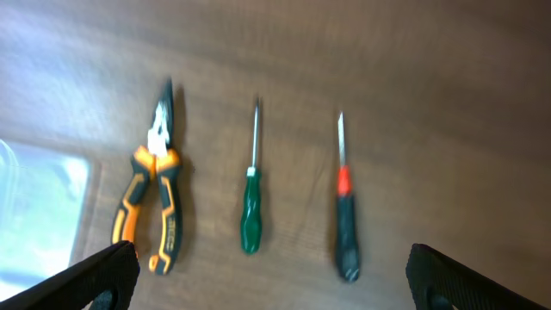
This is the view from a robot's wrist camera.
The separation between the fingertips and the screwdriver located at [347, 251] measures 16 cm.
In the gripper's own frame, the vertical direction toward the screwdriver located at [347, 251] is down.
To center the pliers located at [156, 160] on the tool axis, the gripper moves 10 cm left and 3 cm down.
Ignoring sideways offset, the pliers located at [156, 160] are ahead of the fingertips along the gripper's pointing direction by 14 cm.
